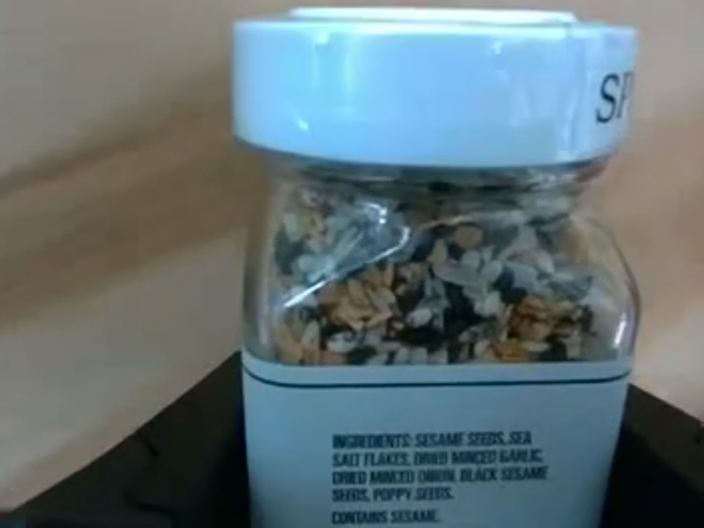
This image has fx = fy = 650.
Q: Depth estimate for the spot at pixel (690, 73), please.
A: 12.1cm
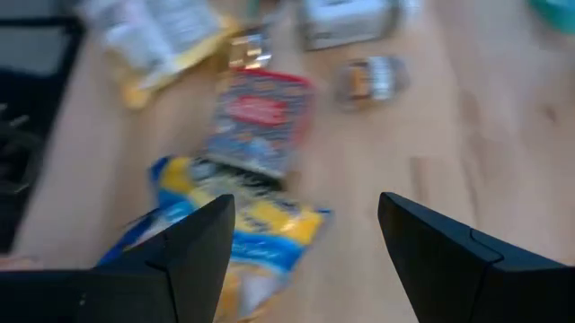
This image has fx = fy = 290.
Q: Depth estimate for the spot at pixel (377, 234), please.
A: 22.2cm
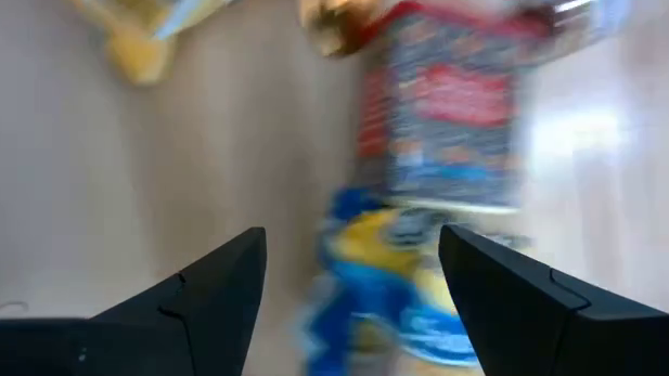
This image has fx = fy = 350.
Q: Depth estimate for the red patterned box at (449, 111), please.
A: 14.1cm
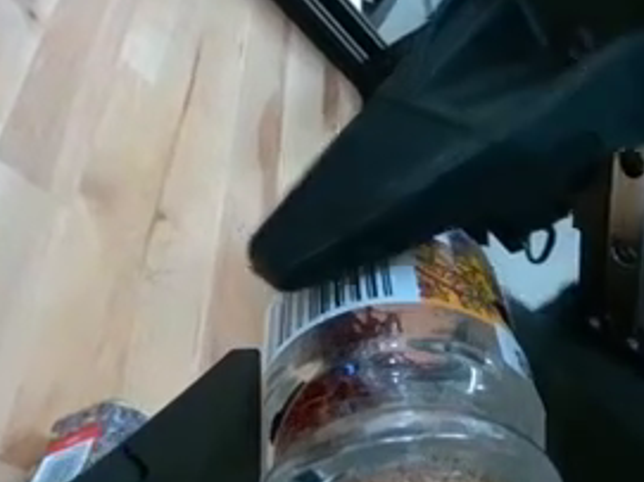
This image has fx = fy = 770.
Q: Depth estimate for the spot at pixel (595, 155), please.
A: 12.1cm
